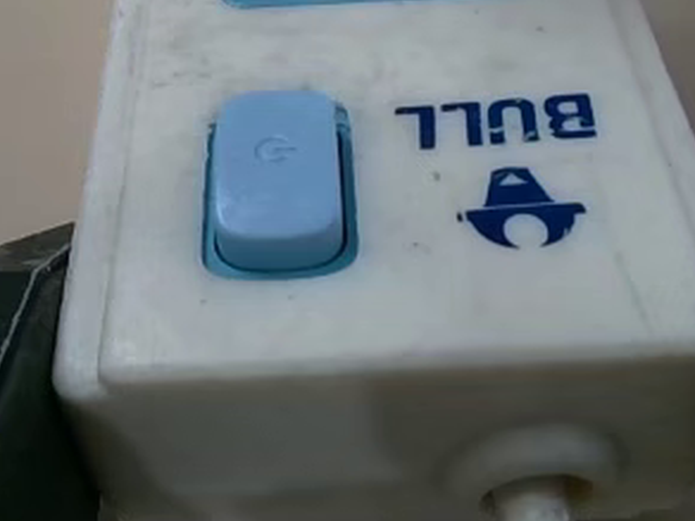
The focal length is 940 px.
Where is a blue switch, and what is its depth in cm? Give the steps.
Position in the image: (274, 203)
Endpoints: (210, 183), (343, 183)
Size in pixels = 343 - 210 = 133 px
True size ≈ 1.0 cm
Distance = focal length · true size / size in pixels = 940 · 1.0 / 133 = 7.1 cm
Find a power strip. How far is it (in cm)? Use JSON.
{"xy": [408, 262], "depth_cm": 7.3}
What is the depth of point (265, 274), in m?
0.072
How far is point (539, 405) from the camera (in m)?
0.070
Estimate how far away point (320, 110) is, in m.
0.079
